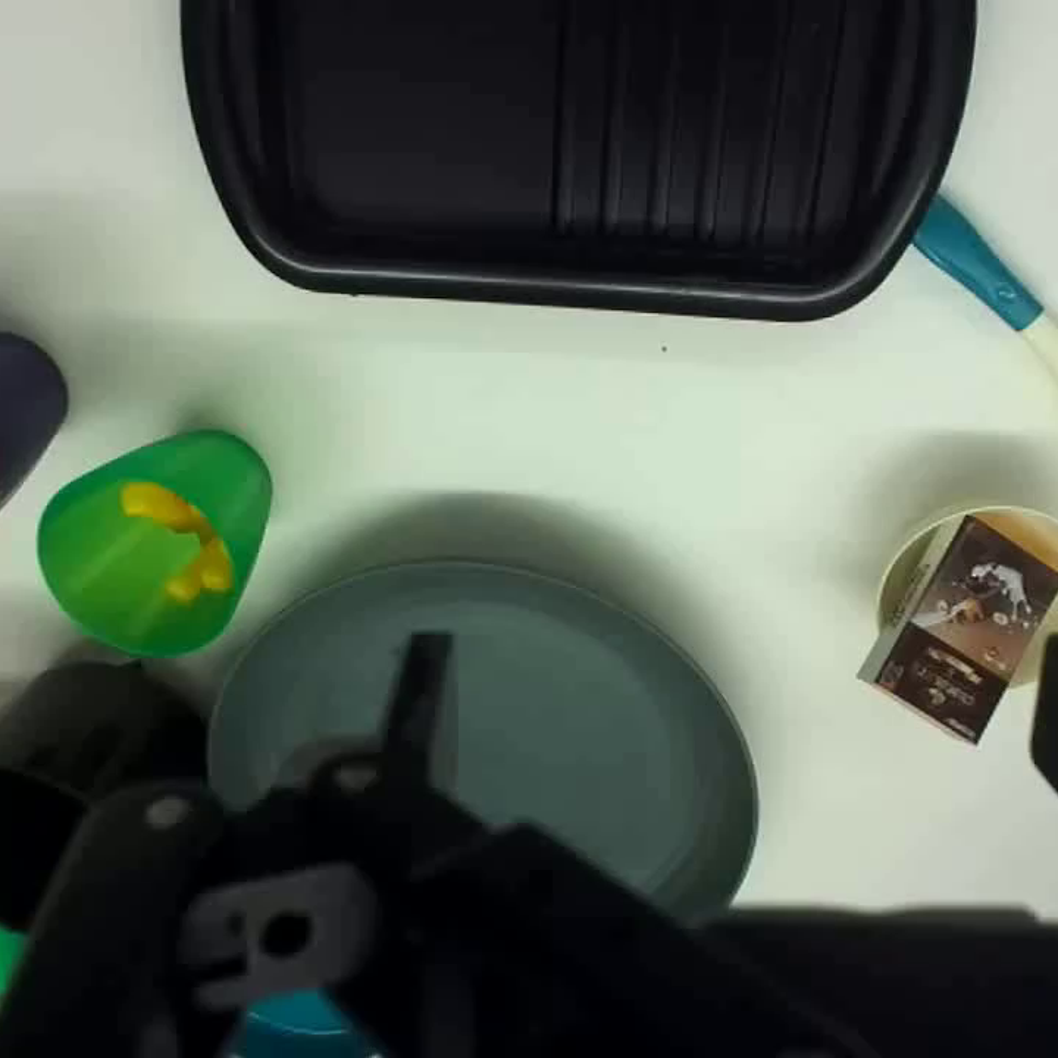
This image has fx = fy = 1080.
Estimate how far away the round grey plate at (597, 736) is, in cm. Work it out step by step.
Physical size ≈ 22.7 cm
Edges: (244, 655), (753, 781)
Size in the image = √((753 - 244)² + (781 - 655)²) = 524 px
Distance from the camera = focal length · physical size / size in the image = 1080 · 22.7 / 524 = 46.8 cm
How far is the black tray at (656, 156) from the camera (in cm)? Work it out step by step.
Physical size ≈ 25.2 cm
Edges: (206, 160), (947, 160)
Size in the image = 947 - 206 = 741 px
Distance from the camera = focal length · physical size / size in the image = 1080 · 25.2 / 741 = 36.7 cm
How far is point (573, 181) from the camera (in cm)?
38.9
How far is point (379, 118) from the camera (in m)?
0.387
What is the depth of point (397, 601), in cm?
46.9
